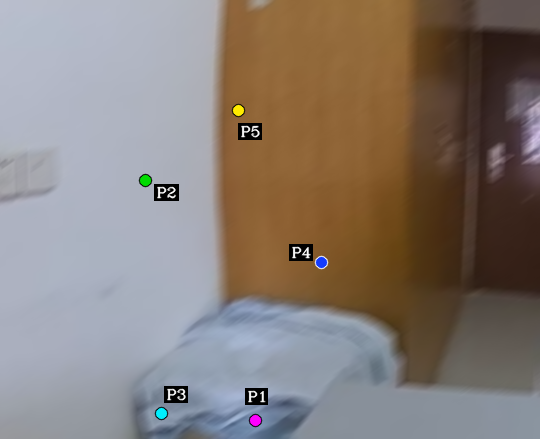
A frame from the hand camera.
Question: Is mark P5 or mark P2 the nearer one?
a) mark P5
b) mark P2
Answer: b

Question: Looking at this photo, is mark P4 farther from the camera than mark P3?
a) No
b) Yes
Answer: b

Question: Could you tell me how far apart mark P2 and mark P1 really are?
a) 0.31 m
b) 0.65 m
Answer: b

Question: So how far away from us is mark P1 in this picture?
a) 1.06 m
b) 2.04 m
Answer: a

